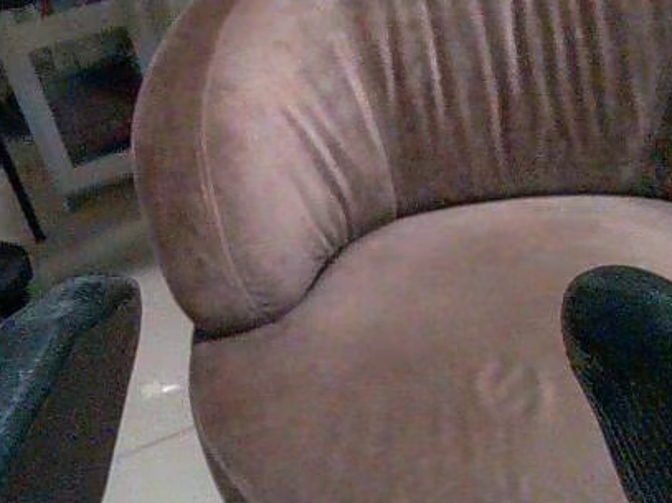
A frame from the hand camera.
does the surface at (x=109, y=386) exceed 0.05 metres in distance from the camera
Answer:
Yes
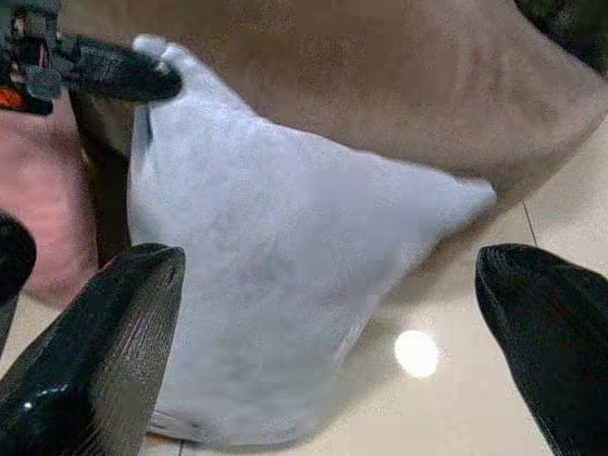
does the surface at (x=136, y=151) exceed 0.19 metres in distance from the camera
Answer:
Yes
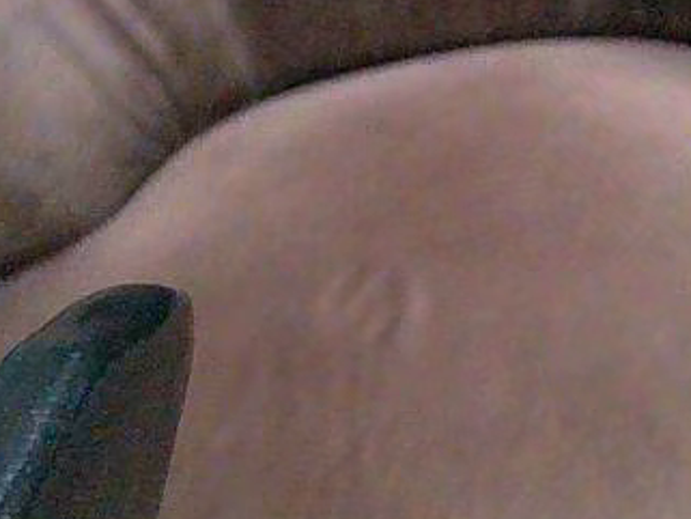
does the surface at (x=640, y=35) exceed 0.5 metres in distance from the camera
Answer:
Yes
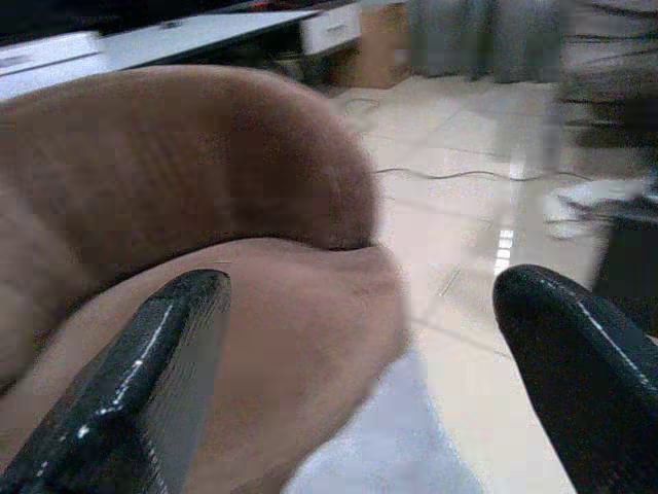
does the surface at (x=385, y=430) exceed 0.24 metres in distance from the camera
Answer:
Yes
